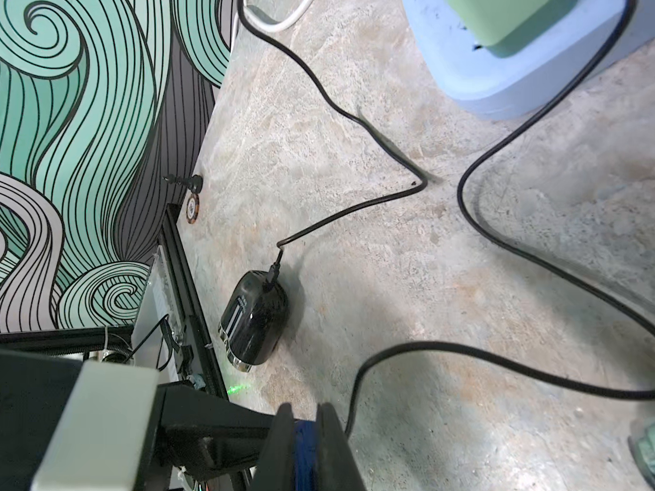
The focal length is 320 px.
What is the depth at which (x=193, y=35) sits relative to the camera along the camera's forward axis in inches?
15.34

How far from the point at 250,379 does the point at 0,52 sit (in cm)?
41.5

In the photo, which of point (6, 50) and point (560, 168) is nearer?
point (560, 168)

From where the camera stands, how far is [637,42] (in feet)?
0.38

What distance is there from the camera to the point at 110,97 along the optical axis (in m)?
0.38

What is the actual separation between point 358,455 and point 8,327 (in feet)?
2.00

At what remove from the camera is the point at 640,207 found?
4.60 inches

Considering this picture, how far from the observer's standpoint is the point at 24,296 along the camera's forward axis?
469 mm

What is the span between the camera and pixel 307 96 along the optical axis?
259 mm

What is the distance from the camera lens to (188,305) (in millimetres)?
410

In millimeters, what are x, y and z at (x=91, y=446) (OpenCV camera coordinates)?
(-54, 42, 69)

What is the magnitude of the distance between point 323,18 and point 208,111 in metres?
0.27

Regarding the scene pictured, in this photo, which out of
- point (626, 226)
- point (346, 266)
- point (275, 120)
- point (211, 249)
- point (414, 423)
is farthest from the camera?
point (211, 249)

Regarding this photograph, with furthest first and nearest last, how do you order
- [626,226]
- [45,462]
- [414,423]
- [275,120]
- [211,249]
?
[211,249] → [275,120] → [414,423] → [626,226] → [45,462]

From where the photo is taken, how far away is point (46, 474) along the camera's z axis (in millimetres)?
62

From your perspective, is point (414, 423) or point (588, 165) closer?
point (588, 165)

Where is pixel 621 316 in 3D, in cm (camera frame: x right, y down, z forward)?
(9.7, 2.2, 11.9)

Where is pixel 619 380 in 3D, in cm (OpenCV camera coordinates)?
(9.6, 4.1, 11.8)

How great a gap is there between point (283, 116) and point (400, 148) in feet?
0.45

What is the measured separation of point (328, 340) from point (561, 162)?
0.15 metres

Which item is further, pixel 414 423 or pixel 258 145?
pixel 258 145

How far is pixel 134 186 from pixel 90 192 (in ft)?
0.20

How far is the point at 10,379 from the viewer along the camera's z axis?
6.9 cm
